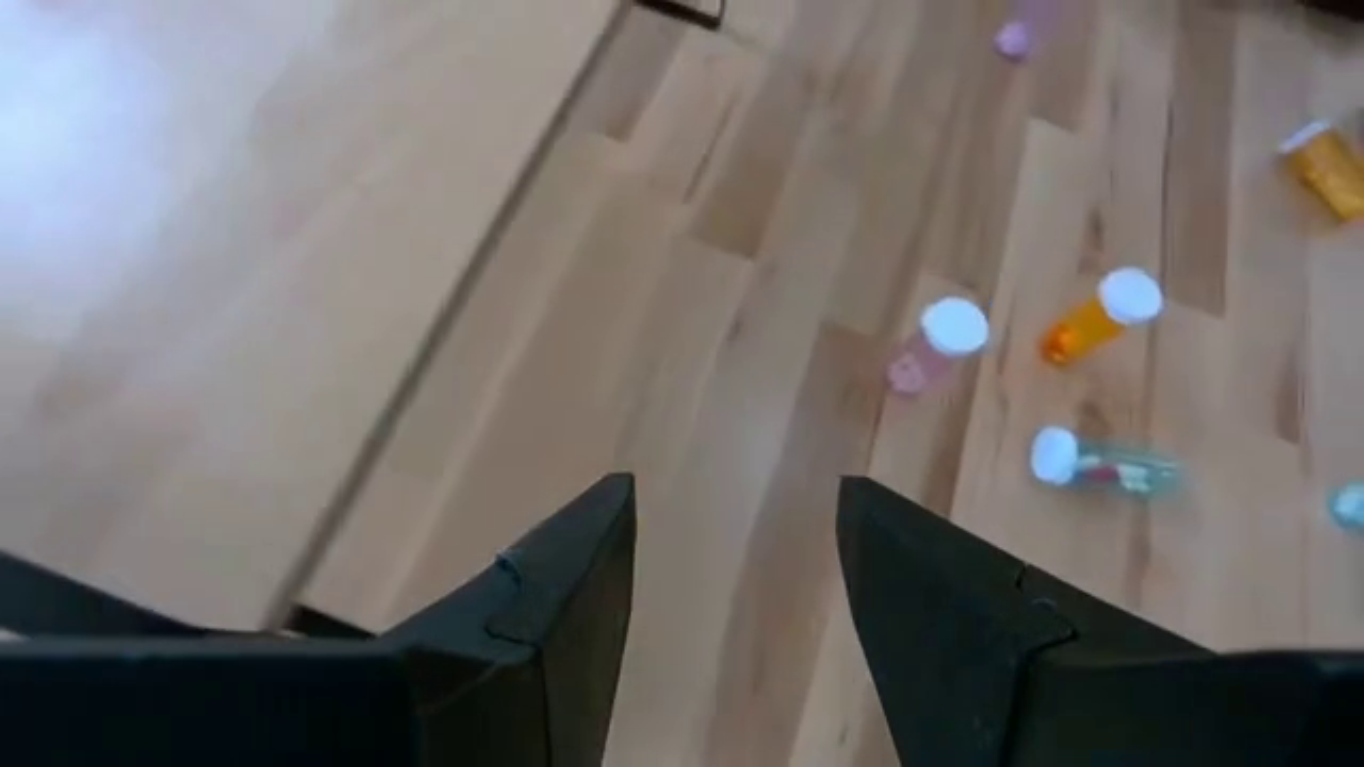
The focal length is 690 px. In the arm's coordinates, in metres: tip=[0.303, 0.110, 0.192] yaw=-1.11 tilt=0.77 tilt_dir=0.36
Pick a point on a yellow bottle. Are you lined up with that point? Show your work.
Yellow bottle: pixel (1124, 305)
Spot straight below the gripper: (665, 627)
Error right in the picture ≈ 0.203 m
Error up in the picture ≈ 0.135 m
Picture right, in the arm's axes = (cos(yaw), sin(yaw)) = (cos(-1.11), sin(-1.11)) = (0.445, -0.896)
Picture up, in the arm's axes = (-sin(yaw), cos(yaw)) = (0.896, 0.445)
Move = error right * picture right + error up * picture up = 0.203 * (0.445, -0.896) + 0.135 * (0.896, 0.445) = (0.211, -0.122) m
New position = tip + move = (0.303, 0.110) + (0.211, -0.122) = (0.514, -0.012) m
Distance to move = sqrt(0.211^2 + (-0.122)^2) = 0.244 m
Lined up (within 0.02 m)? 0.244 >= 0.02, so no
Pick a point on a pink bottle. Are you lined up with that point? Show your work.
Pink bottle: pixel (949, 339)
Spot straight below the gripper: (665, 627)
Error right in the picture ≈ 0.117 m
Error up in the picture ≈ 0.114 m
Picture right, in the arm's axes = (cos(yaw), sin(yaw)) = (cos(-1.11), sin(-1.11)) = (0.445, -0.896)
Picture up, in the arm's axes = (-sin(yaw), cos(yaw)) = (0.896, 0.445)
Move = error right * picture right + error up * picture up = 0.117 * (0.445, -0.896) + 0.114 * (0.896, 0.445) = (0.154, -0.054) m
New position = tip + move = (0.303, 0.110) + (0.154, -0.054) = (0.457, 0.056) m
Distance to move = sqrt(0.154^2 + (-0.054)^2) = 0.163 m
Lined up (within 0.02 m)? 0.163 >= 0.02, so no
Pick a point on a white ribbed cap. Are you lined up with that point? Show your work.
White ribbed cap: pixel (1053, 444)
Spot straight below the gripper: (665, 627)
Error right in the picture ≈ 0.186 m
Error up in the picture ≈ 0.084 m
Picture right, in the arm's axes = (cos(yaw), sin(yaw)) = (cos(-1.11), sin(-1.11)) = (0.445, -0.896)
Picture up, in the arm's axes = (-sin(yaw), cos(yaw)) = (0.896, 0.445)
Move = error right * picture right + error up * picture up = 0.186 * (0.445, -0.896) + 0.084 * (0.896, 0.445) = (0.158, -0.129) m
New position = tip + move = (0.303, 0.110) + (0.158, -0.129) = (0.461, -0.019) m
Distance to move = sqrt(0.158^2 + (-0.129)^2) = 0.204 m
Lined up (within 0.02 m)? 0.204 >= 0.02, so no
